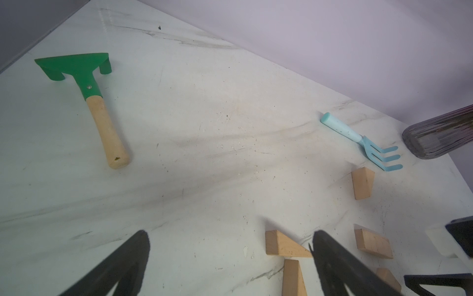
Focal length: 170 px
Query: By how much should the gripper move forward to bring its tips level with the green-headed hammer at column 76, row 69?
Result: About 16.3 centimeters.
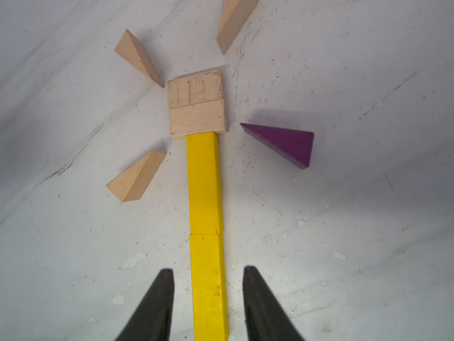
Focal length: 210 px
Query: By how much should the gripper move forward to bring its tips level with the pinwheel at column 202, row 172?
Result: About 11.9 centimeters.
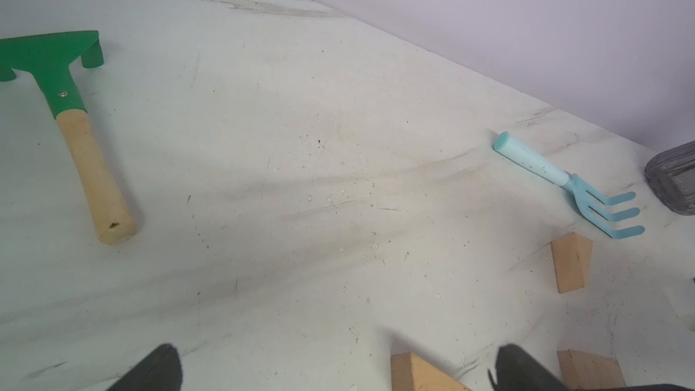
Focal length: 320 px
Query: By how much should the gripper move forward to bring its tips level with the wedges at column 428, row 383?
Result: About 7.3 centimeters.
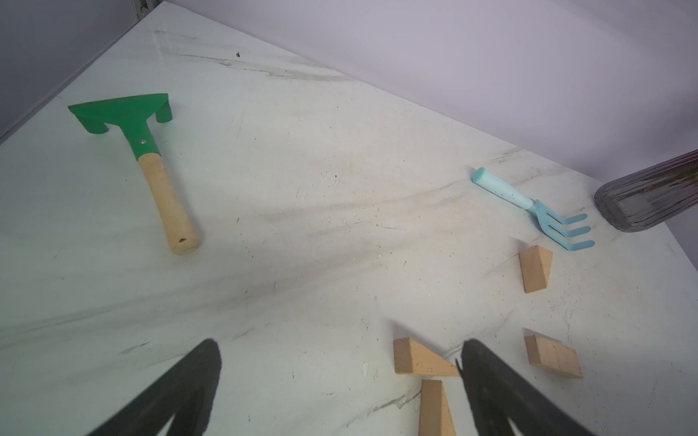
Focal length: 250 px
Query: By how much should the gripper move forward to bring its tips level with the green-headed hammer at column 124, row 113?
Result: About 17.4 centimeters.
